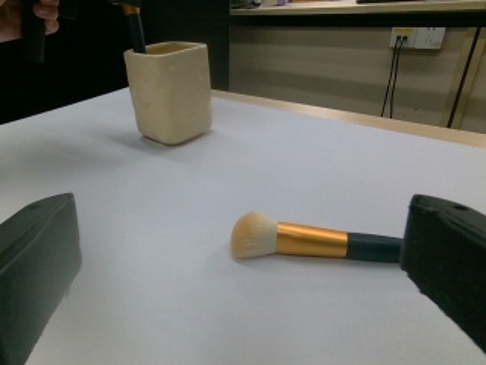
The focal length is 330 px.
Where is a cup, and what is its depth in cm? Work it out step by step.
Pixel: (167, 92)
Edge pixels: (131, 97), (210, 89)
Apparent span = sqrt((210 - 131)^2 + (97 - 89)^2) = 79 px
Physical span: about 9.6 cm
Depth = focal length * physical span / apparent span = 330 * 9.6 / 79 = 40.1 cm
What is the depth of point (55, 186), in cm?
34.1
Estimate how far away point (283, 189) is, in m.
0.301
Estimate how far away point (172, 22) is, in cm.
112.0
